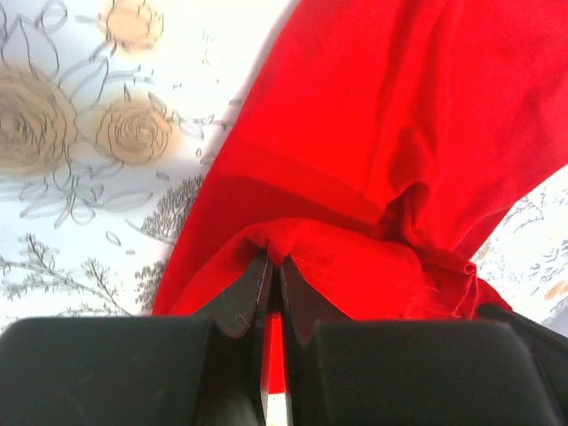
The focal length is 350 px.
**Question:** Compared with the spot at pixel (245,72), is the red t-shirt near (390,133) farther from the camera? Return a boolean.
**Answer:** true

